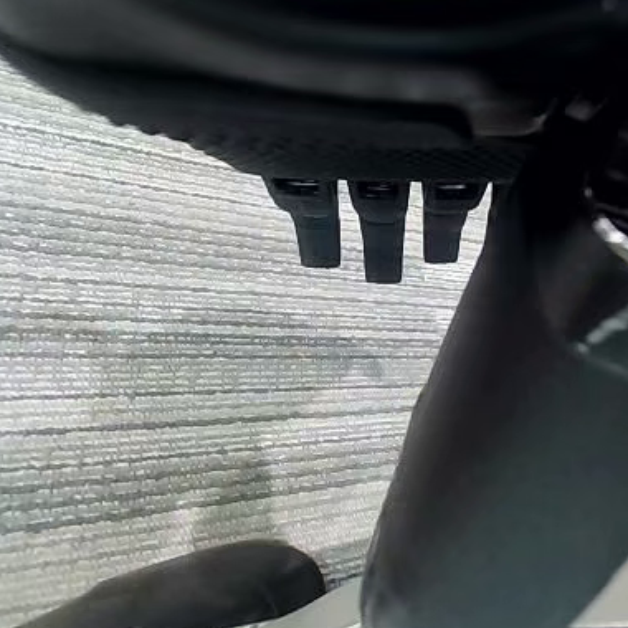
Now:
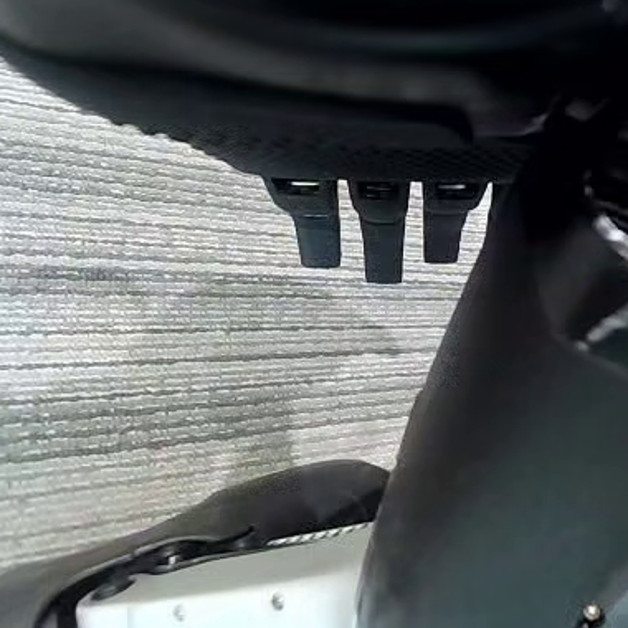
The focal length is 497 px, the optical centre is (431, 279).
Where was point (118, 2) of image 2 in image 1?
on the gripper
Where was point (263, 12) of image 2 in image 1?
on the gripper
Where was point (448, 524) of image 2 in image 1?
on the gripper
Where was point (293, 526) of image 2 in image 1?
out of view
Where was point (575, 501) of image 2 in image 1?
on the gripper
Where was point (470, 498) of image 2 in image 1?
on the gripper
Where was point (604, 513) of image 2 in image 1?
on the gripper
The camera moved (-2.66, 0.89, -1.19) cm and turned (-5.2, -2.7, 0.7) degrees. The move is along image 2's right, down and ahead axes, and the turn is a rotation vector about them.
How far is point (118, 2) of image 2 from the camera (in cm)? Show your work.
Match in image 1: it moves with the camera, so can't triangulate
Depth ≈ 4.6 cm
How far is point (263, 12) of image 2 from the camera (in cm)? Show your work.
Match in image 1: it moves with the camera, so can't triangulate
Depth ≈ 4.7 cm
